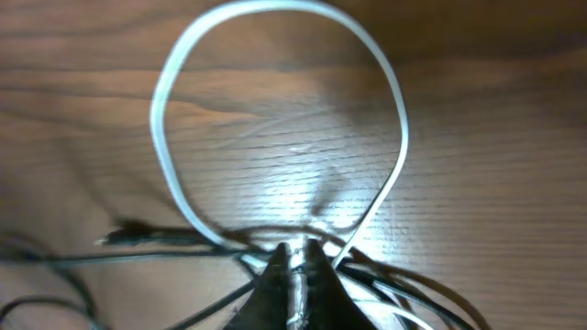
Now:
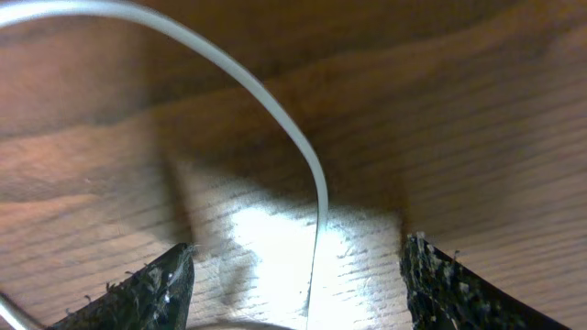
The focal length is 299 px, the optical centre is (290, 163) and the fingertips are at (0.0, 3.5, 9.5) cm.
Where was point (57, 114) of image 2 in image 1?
[255, 59]
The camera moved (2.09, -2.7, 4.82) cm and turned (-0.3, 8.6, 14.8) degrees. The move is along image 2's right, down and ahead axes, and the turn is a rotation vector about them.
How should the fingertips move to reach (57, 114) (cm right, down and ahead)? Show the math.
Match in image 1: (255, 59)
Lens distortion: small
Corrected for the turn = (255, 59) rotated by (0.3, -8.6, -14.8) degrees = (182, 72)
Parallax in x = 182 - 57 = 125 px
Pixels from centre = 182 - 290 = -108 px
Depth = (focal length * move right - pixels from centre * move ahead) / parallax = (299 * 2.09 - (-108) * 4.82) / 125 = (624.91 - (-520.56)) / 125 = 1145.47 / 125 = 9.2 cm
Right of the camera ≈ -7.3 cm
Down from the camera ≈ -1.6 cm
Offset = (right, down, depth) - fingertips = (-7.3, -1.6, 9.2) - (0.0, 3.5, 9.5) = (-7.3, -5.1, -0.3) cm
Is that point where the fingertips would close? no
